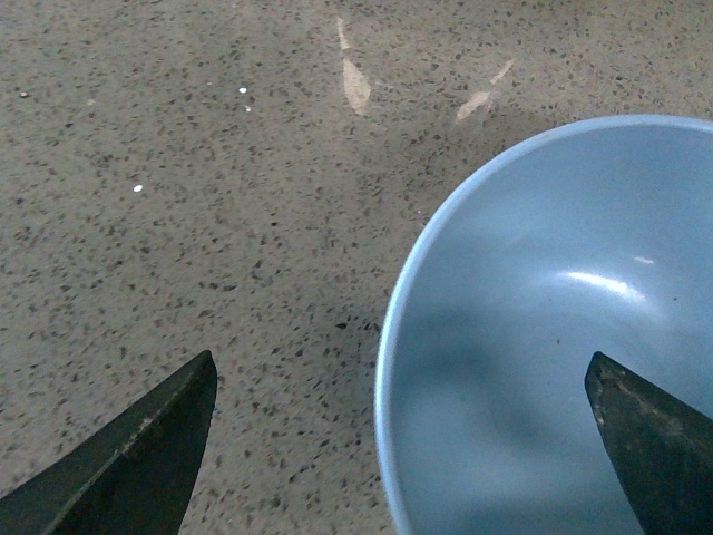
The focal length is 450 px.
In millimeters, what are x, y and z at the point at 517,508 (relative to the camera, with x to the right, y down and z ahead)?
(47, 69, 130)

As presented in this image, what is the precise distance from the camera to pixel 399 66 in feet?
0.58

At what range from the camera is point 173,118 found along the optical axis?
16.8 cm

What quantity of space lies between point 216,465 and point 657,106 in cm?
20.9

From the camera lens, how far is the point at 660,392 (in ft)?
0.28

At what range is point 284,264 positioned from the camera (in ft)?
0.50

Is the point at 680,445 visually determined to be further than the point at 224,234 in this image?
No

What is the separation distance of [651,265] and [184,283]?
152 millimetres

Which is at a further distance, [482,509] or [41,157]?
[41,157]

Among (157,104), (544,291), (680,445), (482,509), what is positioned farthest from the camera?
(157,104)

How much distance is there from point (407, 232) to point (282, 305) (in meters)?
0.05

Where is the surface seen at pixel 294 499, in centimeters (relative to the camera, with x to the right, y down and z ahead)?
(-1.8, 6.7, 13.1)

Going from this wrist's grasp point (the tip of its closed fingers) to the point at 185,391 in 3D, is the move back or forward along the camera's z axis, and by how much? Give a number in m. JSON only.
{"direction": "back", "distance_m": 0.018}

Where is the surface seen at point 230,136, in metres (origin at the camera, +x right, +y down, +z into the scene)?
(-0.047, -0.052, 0.166)

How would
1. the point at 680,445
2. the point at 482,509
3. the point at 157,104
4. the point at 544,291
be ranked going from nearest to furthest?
the point at 680,445 → the point at 482,509 → the point at 544,291 → the point at 157,104

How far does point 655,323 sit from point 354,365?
0.10 metres

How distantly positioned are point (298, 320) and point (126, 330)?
56 mm

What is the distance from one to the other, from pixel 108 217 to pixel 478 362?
5.34 inches

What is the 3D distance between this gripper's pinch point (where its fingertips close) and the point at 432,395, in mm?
37

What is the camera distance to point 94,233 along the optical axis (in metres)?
0.15

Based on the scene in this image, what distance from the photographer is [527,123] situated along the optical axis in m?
0.17

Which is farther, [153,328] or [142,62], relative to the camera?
[142,62]

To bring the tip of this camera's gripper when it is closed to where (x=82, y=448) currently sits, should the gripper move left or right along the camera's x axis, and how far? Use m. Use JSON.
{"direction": "left", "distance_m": 0.051}

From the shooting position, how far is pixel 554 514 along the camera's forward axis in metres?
0.13

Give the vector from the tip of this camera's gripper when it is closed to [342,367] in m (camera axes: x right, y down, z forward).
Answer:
(-0.013, 0.008, 0.041)

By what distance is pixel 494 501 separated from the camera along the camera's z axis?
12.9 centimetres

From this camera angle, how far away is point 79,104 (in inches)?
6.66
